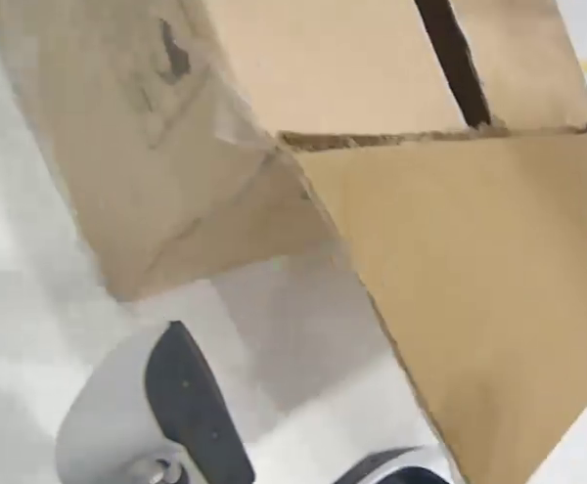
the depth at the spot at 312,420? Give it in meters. 0.296 m
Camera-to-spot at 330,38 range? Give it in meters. 0.169 m
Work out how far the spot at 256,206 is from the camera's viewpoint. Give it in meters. 0.189 m
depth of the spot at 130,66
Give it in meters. 0.190 m
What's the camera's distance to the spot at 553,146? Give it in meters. 0.246 m
